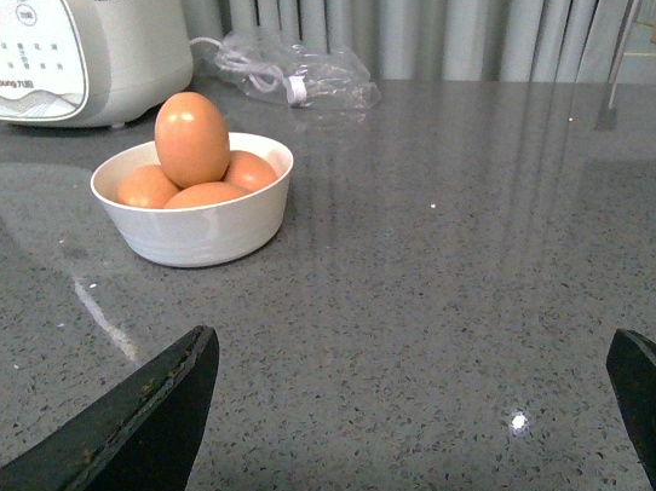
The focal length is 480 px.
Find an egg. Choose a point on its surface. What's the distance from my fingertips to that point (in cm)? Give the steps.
Where the fingertips would meet: pixel (403, 342), depth ≈ 10.0 cm
Egg: pixel (191, 132), depth ≈ 27.7 cm
Forward = object depth − fingertip depth = 27.7 − 10.0 = 17.7 cm
Right of the fingertips ≈ -10.9 cm
Down from the fingertips ≈ -8.1 cm
Total distance = √(forward² + right² + down²) = √(17.7² + (-10.9)² + (-8.1)²) = 22.3 cm
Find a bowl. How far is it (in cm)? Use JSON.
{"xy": [208, 235], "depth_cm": 26.3}
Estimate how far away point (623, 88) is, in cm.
65.3
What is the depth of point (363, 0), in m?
0.666
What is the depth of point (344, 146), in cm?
46.4
